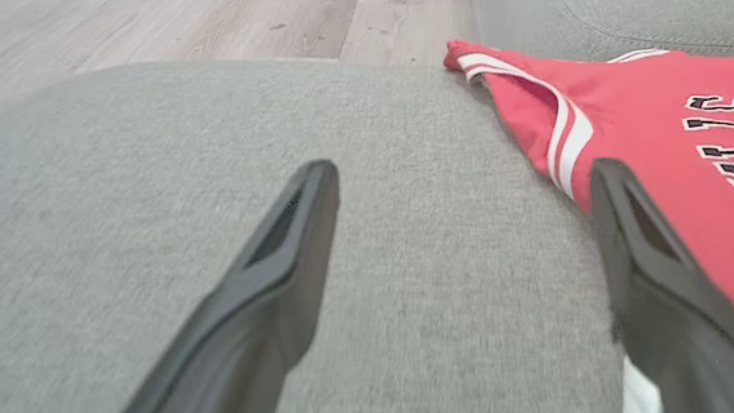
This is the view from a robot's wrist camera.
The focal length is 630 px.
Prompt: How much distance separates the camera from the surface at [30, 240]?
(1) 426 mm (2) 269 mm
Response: (2)

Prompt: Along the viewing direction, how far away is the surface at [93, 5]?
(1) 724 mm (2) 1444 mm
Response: (2)

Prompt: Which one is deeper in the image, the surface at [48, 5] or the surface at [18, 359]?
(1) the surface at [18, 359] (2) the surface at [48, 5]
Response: (2)

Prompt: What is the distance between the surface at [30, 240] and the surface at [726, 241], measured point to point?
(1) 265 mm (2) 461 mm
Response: (1)

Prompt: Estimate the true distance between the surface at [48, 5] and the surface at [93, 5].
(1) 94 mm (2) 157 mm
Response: (1)

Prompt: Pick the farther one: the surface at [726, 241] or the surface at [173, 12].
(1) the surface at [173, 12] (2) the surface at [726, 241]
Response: (1)

